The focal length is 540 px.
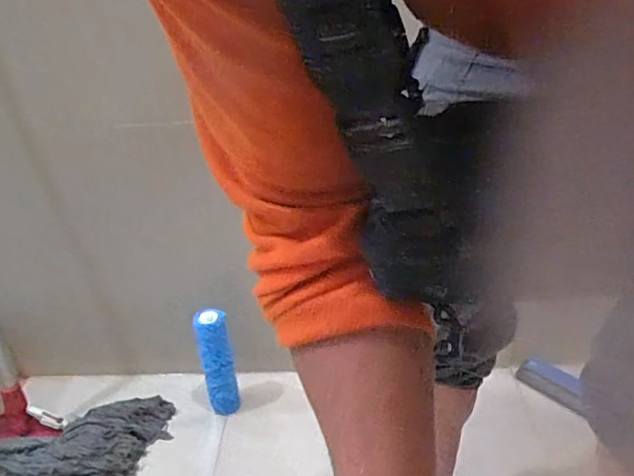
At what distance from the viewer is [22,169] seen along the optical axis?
41.42 inches

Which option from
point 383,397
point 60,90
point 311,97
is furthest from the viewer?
point 60,90

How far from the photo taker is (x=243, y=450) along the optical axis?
101.8 centimetres

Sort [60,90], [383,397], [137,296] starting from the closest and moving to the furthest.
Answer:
1. [383,397]
2. [60,90]
3. [137,296]

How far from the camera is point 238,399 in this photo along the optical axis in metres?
1.099

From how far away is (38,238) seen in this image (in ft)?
3.612

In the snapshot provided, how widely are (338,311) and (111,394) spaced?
0.988 meters

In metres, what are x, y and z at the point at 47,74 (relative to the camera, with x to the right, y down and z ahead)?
(-0.465, -0.282, 0.941)

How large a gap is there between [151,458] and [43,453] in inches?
7.69

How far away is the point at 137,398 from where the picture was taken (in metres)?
1.125

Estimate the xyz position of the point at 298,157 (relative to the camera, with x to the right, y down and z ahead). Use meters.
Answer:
(-0.010, -0.042, 0.285)

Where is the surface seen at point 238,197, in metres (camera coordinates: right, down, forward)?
(-0.044, -0.023, 0.308)

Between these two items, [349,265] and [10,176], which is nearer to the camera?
[349,265]

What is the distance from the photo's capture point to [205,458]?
101.4 centimetres

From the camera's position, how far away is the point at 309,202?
0.297 meters

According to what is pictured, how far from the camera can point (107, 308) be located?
1341mm

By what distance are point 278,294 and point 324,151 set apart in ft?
0.281

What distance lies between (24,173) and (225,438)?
645 mm

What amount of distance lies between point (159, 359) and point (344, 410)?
128.7 cm

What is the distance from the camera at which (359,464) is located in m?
0.288

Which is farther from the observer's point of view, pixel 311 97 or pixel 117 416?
pixel 117 416

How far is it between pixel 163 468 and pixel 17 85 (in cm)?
71.3

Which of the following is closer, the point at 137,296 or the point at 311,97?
the point at 311,97
